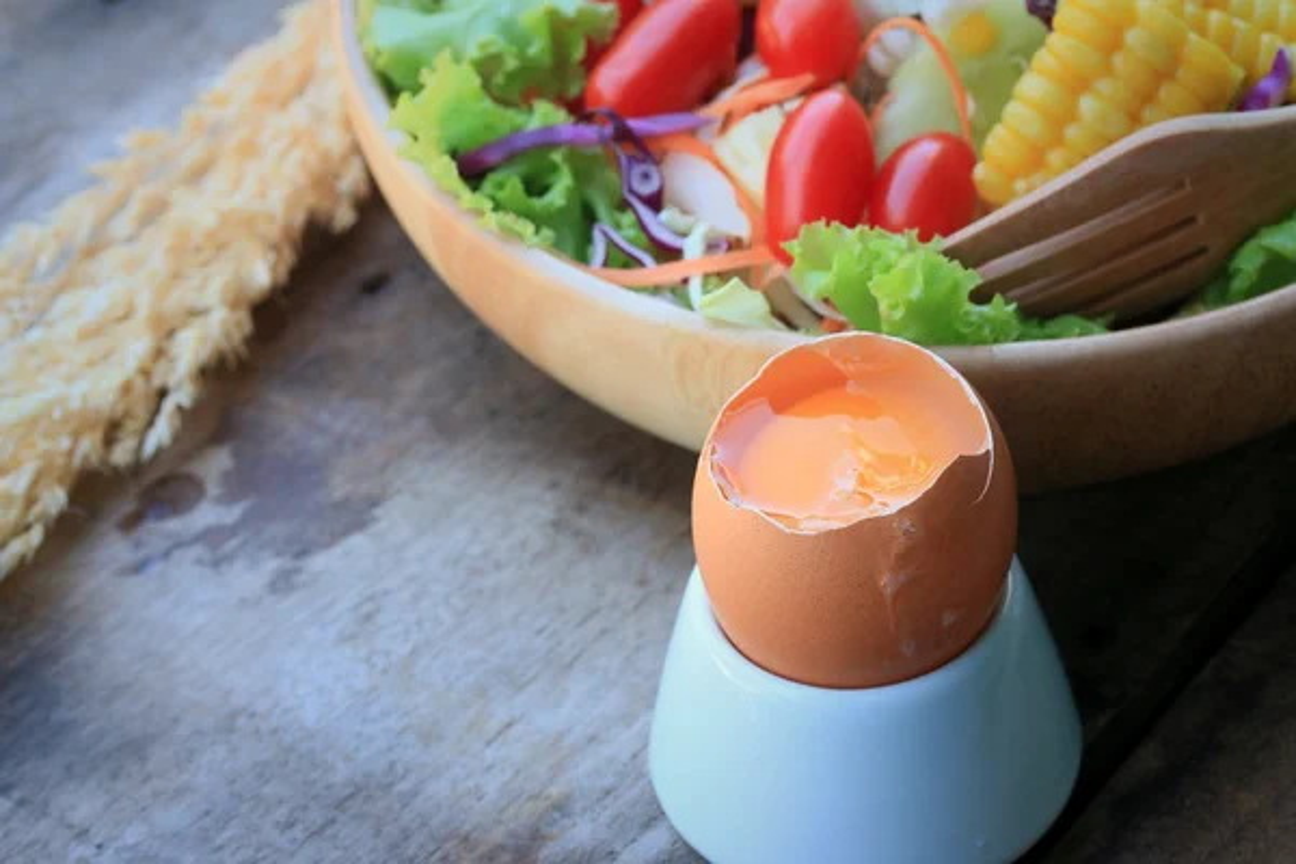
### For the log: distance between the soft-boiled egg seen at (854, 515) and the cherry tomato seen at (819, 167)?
Going straight from the soft-boiled egg seen at (854, 515) to the cherry tomato seen at (819, 167) covers 4.2 inches.

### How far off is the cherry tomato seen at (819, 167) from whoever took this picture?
The depth of the cherry tomato seen at (819, 167) is 16.2 inches.

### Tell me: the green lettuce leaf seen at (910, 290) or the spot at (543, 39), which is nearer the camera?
Of the green lettuce leaf seen at (910, 290) and the spot at (543, 39), the camera is closer to the green lettuce leaf seen at (910, 290).

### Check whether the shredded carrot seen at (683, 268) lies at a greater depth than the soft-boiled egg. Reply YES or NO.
YES

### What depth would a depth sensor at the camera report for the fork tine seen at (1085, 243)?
The camera sees the fork tine seen at (1085, 243) at a depth of 14.8 inches.

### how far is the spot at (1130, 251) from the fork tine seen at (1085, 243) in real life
The vector from the fork tine seen at (1085, 243) to the spot at (1130, 251) has a length of 0.3 inches.

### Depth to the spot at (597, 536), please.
The z-distance from the camera to the spot at (597, 536) is 16.2 inches.

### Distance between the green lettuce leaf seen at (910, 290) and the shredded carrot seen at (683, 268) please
Measured point to point, the green lettuce leaf seen at (910, 290) and the shredded carrot seen at (683, 268) are 2.3 inches apart.

